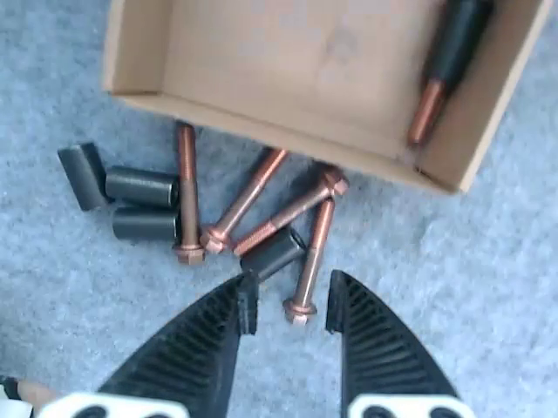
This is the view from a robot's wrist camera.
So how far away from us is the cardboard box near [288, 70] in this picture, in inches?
The depth of the cardboard box near [288, 70] is 7.7 inches.
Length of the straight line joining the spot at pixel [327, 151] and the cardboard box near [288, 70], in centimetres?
The Euclidean distance from the spot at pixel [327, 151] to the cardboard box near [288, 70] measures 5.0 centimetres.
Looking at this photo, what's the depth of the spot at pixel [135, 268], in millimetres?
The estimated depth of the spot at pixel [135, 268] from the camera is 233 millimetres.
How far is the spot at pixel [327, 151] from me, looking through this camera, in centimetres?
From where the picture was taken, the spot at pixel [327, 151] is about 17.7 centimetres away.
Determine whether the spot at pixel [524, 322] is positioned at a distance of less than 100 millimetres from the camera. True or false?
false
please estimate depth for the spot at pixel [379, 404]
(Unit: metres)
The estimated depth of the spot at pixel [379, 404] from the camera is 0.075 metres.
